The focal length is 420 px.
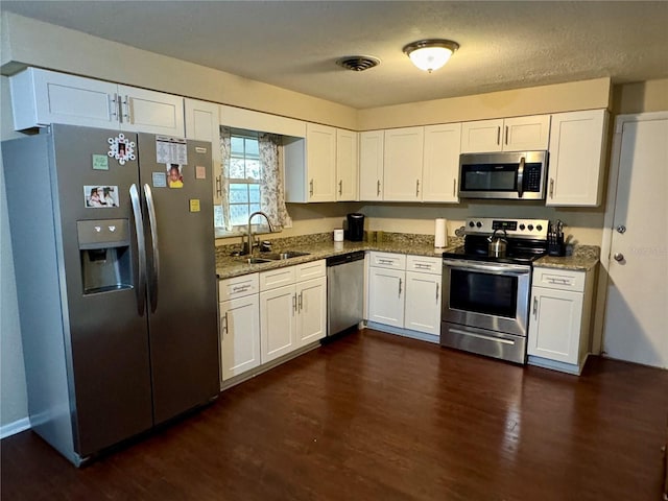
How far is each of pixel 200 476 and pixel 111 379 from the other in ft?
2.40

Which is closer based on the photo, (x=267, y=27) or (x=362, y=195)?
(x=267, y=27)

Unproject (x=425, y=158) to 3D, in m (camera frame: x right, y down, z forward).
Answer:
(0.93, -0.94, 4.32)

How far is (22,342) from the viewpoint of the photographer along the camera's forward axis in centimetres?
260

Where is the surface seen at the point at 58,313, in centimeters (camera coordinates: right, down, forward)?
(-145, 33, 222)

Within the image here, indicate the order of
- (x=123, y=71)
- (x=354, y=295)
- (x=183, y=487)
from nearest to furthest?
(x=183, y=487)
(x=123, y=71)
(x=354, y=295)

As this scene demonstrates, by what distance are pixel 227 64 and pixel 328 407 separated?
254 cm

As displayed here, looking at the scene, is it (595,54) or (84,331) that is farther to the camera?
(595,54)

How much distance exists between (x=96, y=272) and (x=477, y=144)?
11.0 ft

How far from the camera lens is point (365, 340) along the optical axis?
4254 mm

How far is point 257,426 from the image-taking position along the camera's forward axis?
2.71 metres

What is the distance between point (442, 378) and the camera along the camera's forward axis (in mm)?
3418

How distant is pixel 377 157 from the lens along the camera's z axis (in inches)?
183

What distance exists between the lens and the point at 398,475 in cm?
225

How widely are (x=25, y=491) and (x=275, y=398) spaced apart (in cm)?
148

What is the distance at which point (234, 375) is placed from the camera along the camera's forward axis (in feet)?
10.5

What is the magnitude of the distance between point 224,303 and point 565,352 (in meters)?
2.76

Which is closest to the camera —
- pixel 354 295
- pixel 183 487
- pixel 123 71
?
pixel 183 487

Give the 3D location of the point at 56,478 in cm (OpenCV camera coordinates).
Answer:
(-146, 120, 222)

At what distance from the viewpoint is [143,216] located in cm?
243

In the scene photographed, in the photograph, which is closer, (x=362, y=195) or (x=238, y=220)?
(x=238, y=220)

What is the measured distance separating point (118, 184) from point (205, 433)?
5.18ft

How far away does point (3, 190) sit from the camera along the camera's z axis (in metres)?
2.47
